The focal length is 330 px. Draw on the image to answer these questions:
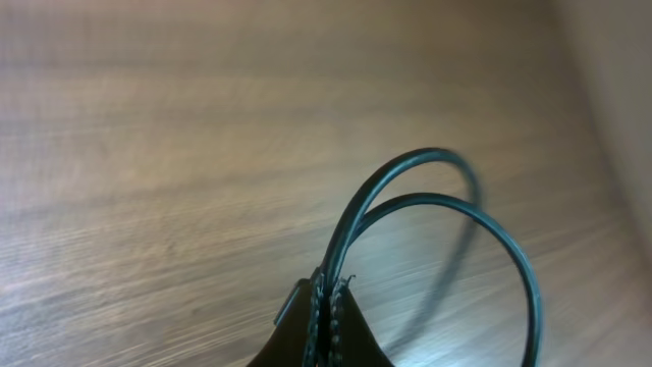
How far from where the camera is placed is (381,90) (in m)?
0.365

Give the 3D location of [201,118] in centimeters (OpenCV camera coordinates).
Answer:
(-10.3, -5.4, 26.9)

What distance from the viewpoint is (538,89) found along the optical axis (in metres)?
0.514

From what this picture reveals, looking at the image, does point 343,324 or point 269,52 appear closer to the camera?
point 343,324

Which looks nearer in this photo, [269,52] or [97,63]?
[97,63]

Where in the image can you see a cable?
(341, 240)

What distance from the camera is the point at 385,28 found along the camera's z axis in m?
0.390

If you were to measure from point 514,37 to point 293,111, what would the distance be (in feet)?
1.384

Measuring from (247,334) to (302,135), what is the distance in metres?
0.175

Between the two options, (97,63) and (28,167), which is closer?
(28,167)

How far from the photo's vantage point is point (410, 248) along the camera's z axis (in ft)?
1.099

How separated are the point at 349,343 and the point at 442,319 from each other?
31.6cm

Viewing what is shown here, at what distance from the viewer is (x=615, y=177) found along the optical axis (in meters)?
0.566

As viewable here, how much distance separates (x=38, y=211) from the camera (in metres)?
0.210

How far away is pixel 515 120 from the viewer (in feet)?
1.539

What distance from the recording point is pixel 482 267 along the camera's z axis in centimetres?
37.6

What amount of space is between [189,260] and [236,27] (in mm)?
210

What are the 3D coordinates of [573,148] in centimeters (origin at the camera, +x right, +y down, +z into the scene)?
(39.5, -5.8, 52.3)
